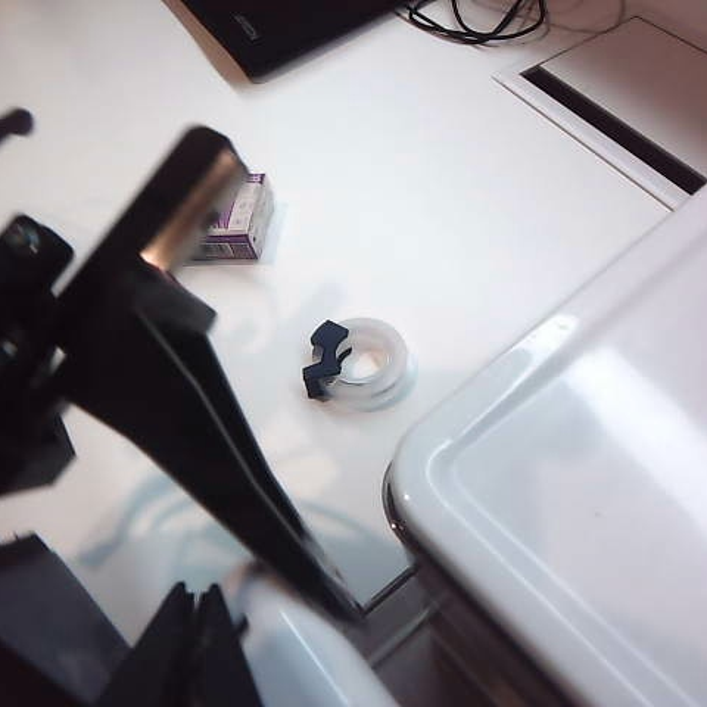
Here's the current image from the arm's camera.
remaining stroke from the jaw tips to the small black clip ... 9.6 inches
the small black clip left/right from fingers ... Right: 1.6 inches
